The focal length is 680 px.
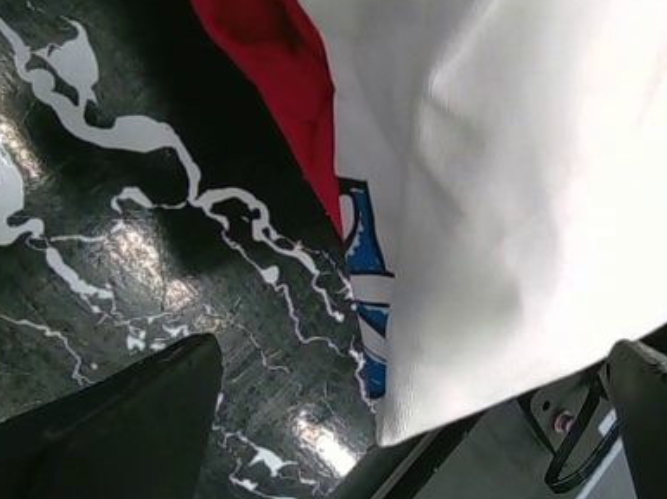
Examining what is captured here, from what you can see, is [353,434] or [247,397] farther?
[353,434]

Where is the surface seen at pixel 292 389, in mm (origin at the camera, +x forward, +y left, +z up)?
(281, 16, -58)

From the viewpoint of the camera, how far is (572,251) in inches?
5.79

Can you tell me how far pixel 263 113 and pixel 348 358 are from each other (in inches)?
4.33

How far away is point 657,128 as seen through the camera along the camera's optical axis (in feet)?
0.470

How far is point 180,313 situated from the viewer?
0.249m

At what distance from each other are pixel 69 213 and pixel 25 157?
0.021m

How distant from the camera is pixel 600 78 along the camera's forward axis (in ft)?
0.417

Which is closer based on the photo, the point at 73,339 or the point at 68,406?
the point at 68,406

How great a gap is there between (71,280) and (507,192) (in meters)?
0.151

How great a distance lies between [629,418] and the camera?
133 mm

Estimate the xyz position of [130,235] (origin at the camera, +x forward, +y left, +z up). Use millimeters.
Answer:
(234, 66, 4)

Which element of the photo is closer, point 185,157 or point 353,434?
point 185,157

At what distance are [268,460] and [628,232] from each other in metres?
0.184

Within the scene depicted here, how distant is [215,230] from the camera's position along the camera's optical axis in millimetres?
248

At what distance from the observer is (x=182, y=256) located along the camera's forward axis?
244 mm

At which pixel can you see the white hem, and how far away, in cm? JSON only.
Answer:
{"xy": [512, 389], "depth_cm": 17.2}

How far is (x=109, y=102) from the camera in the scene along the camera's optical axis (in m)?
0.222
